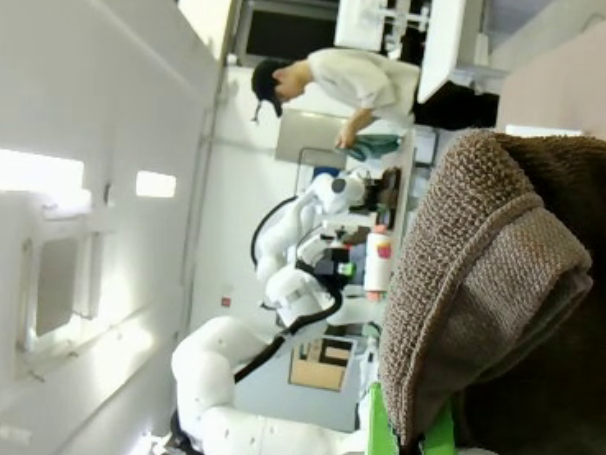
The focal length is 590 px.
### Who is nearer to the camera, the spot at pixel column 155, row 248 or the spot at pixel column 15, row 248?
spot at pixel column 15, row 248

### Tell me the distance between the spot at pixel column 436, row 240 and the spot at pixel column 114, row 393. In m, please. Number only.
4.32

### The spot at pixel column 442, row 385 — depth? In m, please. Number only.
0.12

